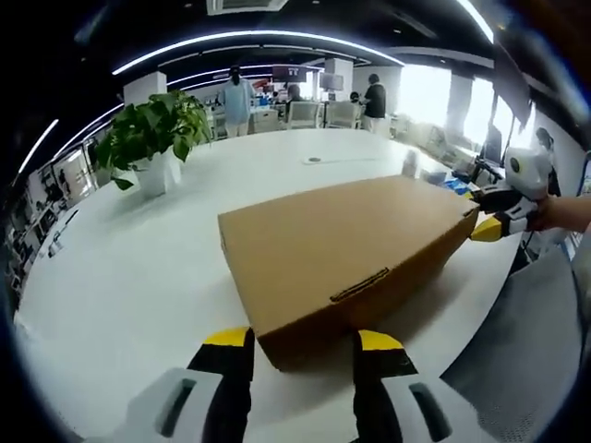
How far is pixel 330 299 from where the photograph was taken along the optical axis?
91 millimetres

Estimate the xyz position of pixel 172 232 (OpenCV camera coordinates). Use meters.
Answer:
(-0.260, -0.016, 0.319)

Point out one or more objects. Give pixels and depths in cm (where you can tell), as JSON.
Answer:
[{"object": "white worktop", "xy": [120, 268]}, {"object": "brown cardboard shoe box", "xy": [342, 245], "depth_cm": 12.2}]

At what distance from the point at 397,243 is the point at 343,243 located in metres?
0.037

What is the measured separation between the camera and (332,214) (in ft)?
0.507

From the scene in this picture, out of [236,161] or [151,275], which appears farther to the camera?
[236,161]

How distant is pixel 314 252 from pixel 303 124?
2751mm

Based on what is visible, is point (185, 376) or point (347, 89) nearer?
point (185, 376)

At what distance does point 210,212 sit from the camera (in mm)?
363

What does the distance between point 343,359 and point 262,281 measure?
0.451ft

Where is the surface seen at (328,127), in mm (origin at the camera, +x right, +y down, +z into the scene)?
(409, -1942, 2941)

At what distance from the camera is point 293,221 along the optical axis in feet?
0.500

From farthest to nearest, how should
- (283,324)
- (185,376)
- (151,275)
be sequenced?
(151,275) → (283,324) → (185,376)

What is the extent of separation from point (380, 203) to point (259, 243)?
114 millimetres

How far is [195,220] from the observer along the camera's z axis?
34.5 centimetres

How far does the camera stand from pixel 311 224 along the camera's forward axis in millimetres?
144

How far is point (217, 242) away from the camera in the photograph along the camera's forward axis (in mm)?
300

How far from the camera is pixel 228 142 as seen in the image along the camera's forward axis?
0.819 m
